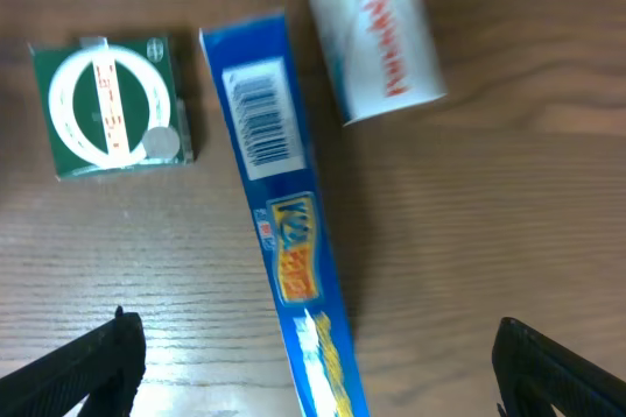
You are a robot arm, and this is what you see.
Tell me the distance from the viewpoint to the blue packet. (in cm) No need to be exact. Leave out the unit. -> 12
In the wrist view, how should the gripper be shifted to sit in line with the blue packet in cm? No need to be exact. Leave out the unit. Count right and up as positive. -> (-2, 7)
